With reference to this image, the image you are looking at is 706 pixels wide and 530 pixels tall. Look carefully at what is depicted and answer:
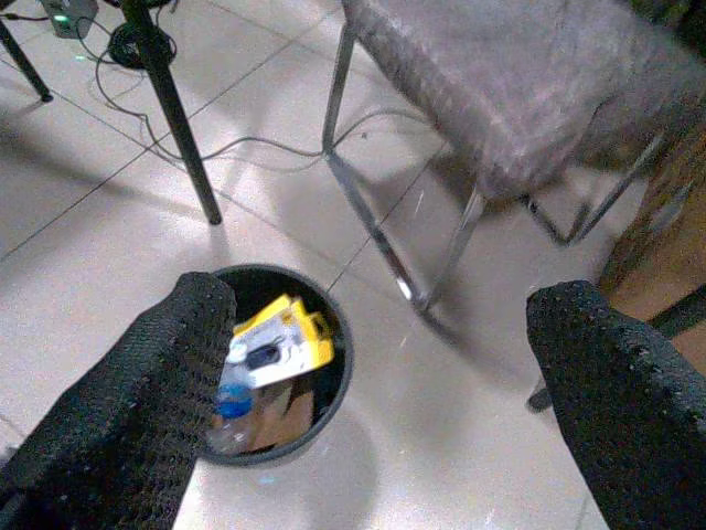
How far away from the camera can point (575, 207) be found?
1.07 meters

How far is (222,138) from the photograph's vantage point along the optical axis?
1089 mm

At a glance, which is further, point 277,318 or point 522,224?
point 522,224

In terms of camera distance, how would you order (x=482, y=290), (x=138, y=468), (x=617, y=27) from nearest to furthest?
(x=138, y=468), (x=617, y=27), (x=482, y=290)

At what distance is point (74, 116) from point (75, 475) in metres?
1.28

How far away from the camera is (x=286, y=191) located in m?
1.02

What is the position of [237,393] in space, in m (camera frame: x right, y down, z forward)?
(-0.163, 0.186, 0.618)

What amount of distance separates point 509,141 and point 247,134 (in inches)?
29.29

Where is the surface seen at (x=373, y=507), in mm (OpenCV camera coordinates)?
(30, 396, 711)

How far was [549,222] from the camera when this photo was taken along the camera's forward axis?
1.03 metres

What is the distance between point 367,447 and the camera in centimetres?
75.4

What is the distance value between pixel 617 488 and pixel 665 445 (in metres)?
0.02

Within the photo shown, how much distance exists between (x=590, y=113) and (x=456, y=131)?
6.90 inches

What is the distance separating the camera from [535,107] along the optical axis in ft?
1.85

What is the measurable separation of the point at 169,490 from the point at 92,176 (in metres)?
1.11

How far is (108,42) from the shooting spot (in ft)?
4.04

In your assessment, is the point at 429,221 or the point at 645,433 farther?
the point at 429,221

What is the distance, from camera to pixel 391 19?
2.170 ft

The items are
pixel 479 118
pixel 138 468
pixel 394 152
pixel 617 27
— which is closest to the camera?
pixel 138 468

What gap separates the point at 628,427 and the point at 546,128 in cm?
55.4

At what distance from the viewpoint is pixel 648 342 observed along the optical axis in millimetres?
71

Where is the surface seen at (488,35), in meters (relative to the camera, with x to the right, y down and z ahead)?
(0.196, -0.329, 0.649)

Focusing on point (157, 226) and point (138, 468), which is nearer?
point (138, 468)
